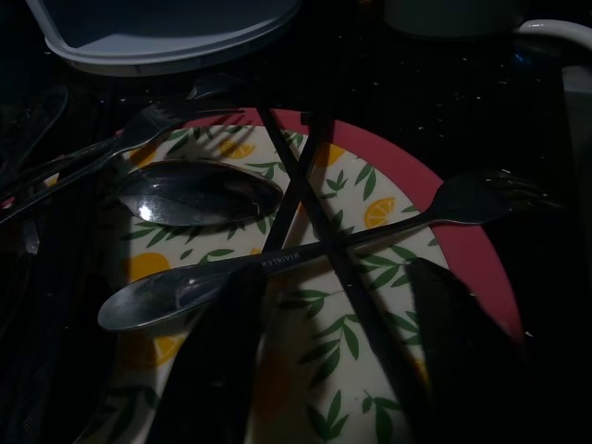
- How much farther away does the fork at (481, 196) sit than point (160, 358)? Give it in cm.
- 3.3 cm
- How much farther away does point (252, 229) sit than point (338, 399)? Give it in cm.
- 3.8 cm
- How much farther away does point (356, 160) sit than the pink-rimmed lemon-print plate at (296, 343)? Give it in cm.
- 5.6 cm
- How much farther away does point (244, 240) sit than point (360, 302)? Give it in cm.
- 2.9 cm
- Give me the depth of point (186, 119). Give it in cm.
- 18.1 cm
